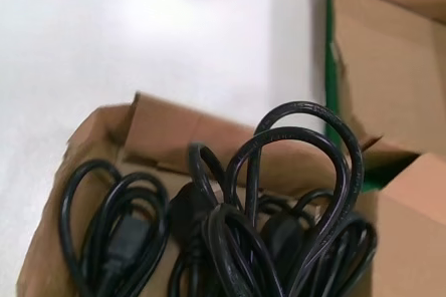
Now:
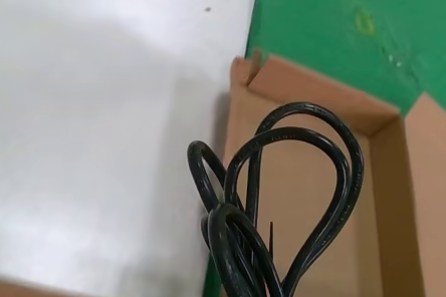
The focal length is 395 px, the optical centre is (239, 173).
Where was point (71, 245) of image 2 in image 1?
[211, 107]
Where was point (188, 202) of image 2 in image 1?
[300, 76]
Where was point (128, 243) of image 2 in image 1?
[256, 107]
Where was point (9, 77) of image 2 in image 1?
out of view
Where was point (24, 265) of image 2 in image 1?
hidden
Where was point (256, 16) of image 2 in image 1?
out of view
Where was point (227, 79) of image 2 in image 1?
out of view
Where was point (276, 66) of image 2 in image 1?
out of view
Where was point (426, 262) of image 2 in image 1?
out of view
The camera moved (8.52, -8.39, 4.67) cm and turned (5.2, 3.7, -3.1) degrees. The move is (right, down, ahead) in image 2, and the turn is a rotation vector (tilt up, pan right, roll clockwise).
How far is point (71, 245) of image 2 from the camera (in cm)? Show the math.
Match in image 1: (211, 107)
Lens distortion: small
Without the rotation = (211, 107) rotated by (-5.2, -3.7, 3.1) degrees = (188, 141)
Parallax in x = 188 - 71 = 117 px
Pixels from centre = 188 - 239 = -51 px
Depth = (focal length * move right - pixels from centre * move ahead) / parallax = (395 * 8.52 - (-51) * 4.67) / 117 = (3365.4 - (-238.17)) / 117 = 3603.57 / 117 = 30.8 cm
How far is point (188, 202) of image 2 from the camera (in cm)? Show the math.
Match in image 1: (300, 76)
Lens distortion: small
Without the rotation = (300, 76) rotated by (-5.2, -3.7, 3.1) degrees = (277, 117)
Parallax in x = 277 - 188 = 89 px
Pixels from centre = 277 - 239 = 38 px
Depth = (focal length * move right - pixels from centre * move ahead) / parallax = (395 * 8.52 - 38 * 4.67) / 89 = (3365.4 - 177.46) / 89 = 3187.94 / 89 = 35.8 cm
